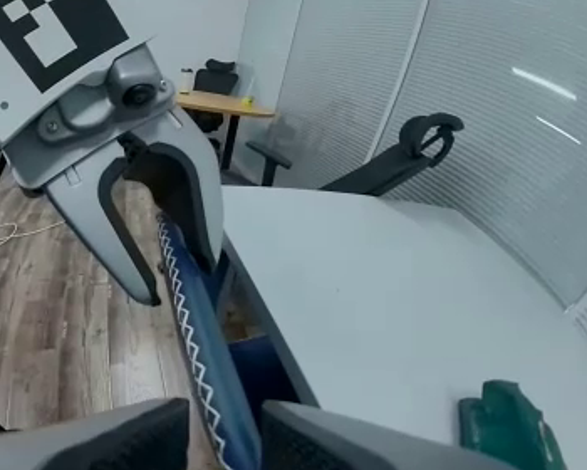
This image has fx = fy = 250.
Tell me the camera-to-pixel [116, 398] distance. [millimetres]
621
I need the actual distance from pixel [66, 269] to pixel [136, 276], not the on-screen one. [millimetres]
1338
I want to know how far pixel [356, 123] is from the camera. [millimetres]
1452
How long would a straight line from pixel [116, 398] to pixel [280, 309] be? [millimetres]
857
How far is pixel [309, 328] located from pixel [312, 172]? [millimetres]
1639
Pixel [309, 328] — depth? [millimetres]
240
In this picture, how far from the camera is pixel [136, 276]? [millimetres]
125
